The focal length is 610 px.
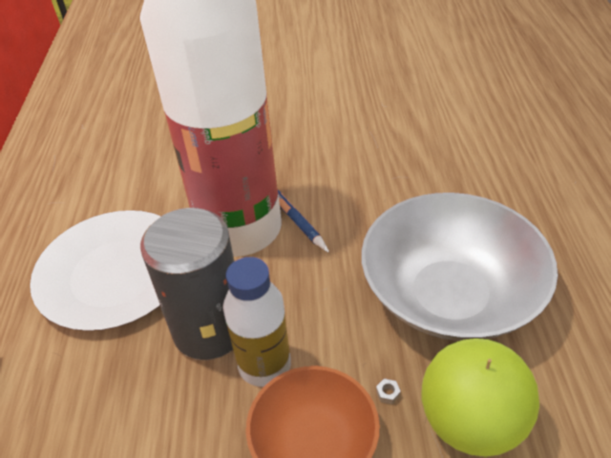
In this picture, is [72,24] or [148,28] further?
[72,24]

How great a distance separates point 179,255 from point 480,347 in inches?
8.80

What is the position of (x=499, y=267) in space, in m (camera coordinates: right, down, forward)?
(0.178, 0.035, 0.560)

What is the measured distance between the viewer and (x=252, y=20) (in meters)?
0.455

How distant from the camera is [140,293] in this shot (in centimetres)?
56.9

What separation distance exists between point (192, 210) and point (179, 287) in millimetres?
63

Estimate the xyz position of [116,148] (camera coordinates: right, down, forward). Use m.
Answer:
(-0.225, -0.096, 0.732)

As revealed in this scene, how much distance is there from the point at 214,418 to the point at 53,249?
248 millimetres

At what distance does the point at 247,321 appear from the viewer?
438 millimetres

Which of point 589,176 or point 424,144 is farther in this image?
point 424,144

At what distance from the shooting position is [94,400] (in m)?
0.498

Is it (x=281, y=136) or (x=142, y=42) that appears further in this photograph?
(x=142, y=42)

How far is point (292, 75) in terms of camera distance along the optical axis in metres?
0.823

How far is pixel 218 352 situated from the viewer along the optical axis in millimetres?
510

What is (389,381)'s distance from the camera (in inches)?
19.16

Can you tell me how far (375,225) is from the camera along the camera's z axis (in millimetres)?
554

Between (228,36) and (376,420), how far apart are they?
0.975 ft
